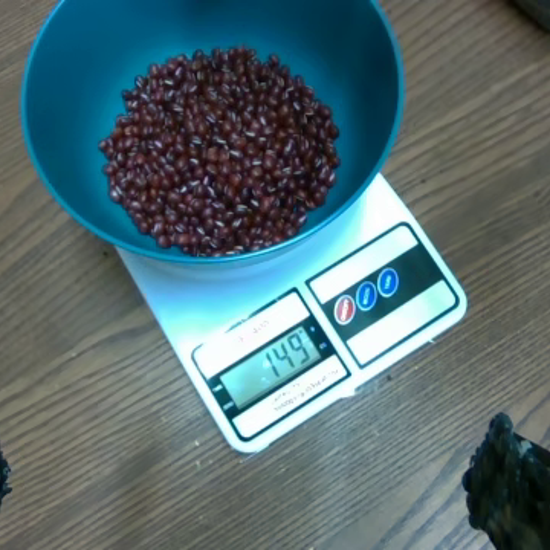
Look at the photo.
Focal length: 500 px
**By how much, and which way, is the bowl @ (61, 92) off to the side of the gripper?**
Left 3.5 inches.

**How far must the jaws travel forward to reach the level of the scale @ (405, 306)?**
6.5 inches.

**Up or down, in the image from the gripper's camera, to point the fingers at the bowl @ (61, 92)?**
Up.

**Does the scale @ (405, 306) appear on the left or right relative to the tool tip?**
Right.

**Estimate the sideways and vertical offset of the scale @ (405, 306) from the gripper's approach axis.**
Right 3.4 inches, then down 2.4 inches.

